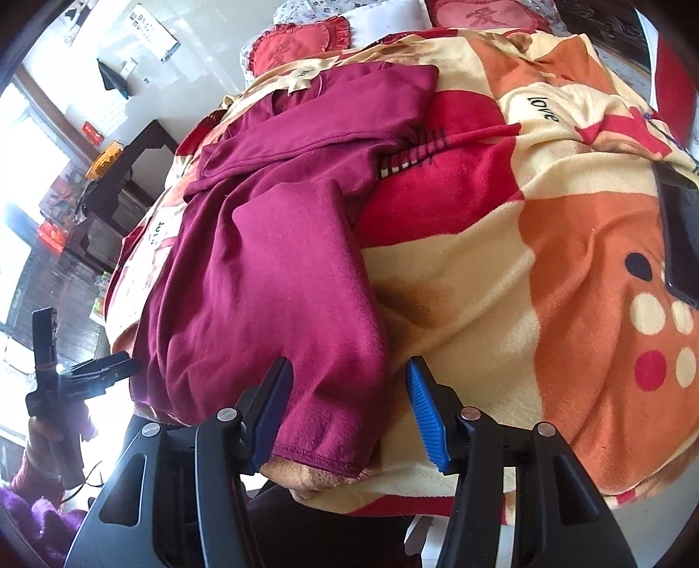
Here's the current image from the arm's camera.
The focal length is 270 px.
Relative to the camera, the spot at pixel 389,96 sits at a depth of 231 mm.
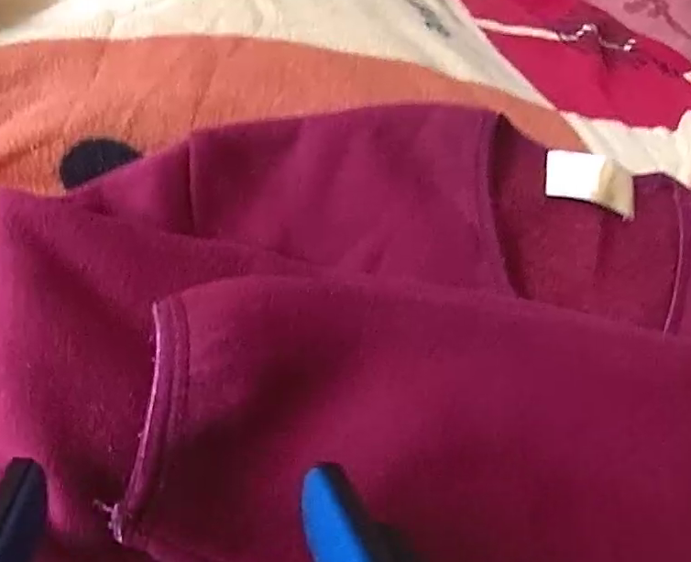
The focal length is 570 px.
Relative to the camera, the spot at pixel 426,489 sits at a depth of 150 mm.
